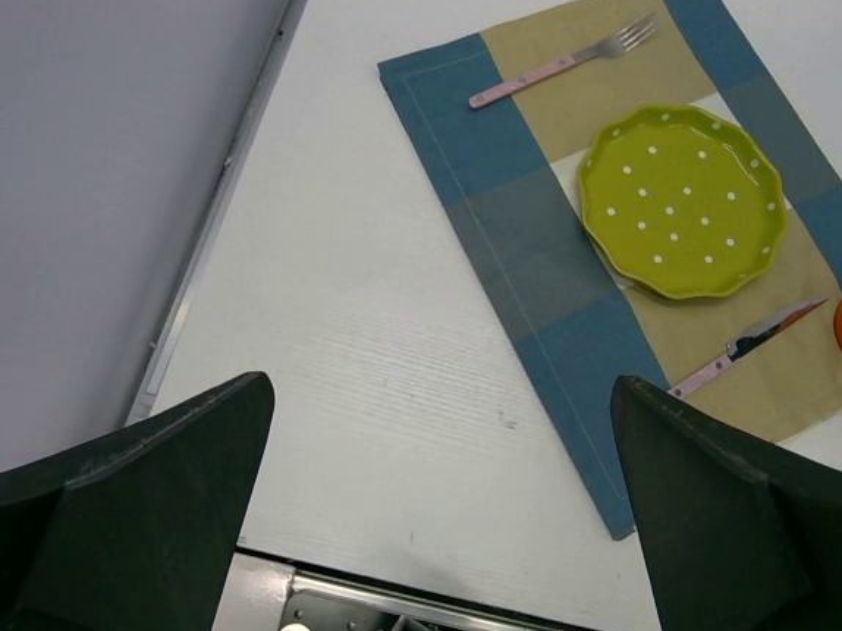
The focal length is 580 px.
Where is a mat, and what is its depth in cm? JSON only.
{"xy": [508, 238], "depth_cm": 51.2}
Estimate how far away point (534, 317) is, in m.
0.49
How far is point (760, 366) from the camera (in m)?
0.49
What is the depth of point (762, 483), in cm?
7.6
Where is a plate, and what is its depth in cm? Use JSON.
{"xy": [681, 200], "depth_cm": 52.7}
